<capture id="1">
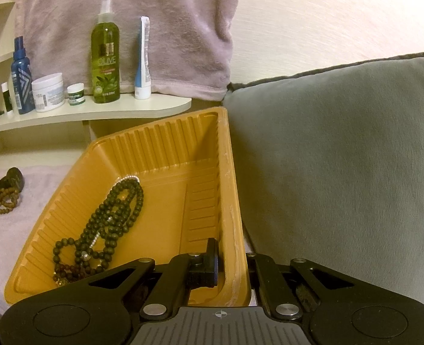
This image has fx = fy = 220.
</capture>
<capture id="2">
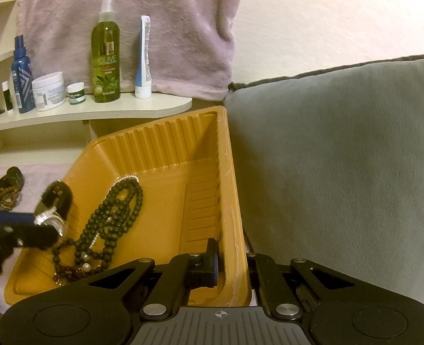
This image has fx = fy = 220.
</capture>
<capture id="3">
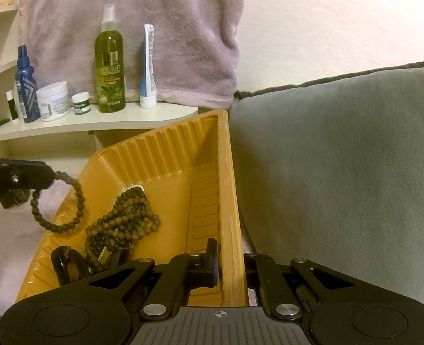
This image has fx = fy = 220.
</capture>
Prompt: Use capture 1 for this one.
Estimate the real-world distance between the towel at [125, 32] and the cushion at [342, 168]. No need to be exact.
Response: About 361 mm

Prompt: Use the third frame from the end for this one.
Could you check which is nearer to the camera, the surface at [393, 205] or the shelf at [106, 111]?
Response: The surface at [393, 205]

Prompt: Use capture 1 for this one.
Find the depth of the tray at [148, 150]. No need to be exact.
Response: About 310 mm

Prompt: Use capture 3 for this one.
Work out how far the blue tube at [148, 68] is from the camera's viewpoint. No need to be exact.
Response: About 305 mm

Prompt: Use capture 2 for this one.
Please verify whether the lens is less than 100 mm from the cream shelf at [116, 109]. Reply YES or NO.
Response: NO

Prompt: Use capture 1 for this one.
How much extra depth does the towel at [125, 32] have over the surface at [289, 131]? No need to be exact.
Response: About 86 mm

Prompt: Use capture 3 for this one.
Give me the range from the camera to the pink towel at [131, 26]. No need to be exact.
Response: About 286 mm

